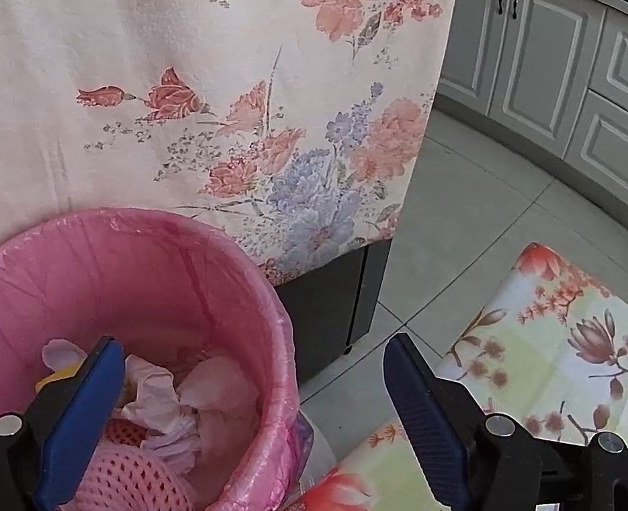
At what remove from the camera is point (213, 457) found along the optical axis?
0.283 m

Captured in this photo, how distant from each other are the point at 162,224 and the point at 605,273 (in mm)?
1438

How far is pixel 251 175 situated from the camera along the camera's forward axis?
37.3cm

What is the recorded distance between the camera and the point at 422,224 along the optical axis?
1.298m

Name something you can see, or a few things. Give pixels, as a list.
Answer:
- flowered tablecloth (607, 399)

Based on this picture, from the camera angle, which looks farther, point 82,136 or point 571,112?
point 571,112

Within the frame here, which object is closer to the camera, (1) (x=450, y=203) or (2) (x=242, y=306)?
(2) (x=242, y=306)

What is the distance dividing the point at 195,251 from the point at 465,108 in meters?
1.732

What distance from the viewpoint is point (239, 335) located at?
285 mm

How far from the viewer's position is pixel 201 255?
0.259 m

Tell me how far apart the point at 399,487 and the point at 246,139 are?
291 mm

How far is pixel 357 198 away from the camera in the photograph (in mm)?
536

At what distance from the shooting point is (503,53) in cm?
138.4

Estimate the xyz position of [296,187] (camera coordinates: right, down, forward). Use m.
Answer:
(-0.018, -0.072, 0.439)

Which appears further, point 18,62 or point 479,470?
point 18,62

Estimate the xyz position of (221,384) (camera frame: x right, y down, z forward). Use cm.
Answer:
(-6.8, 9.9, 30.0)

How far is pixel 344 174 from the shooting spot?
49.1cm

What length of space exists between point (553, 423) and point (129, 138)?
0.378 m
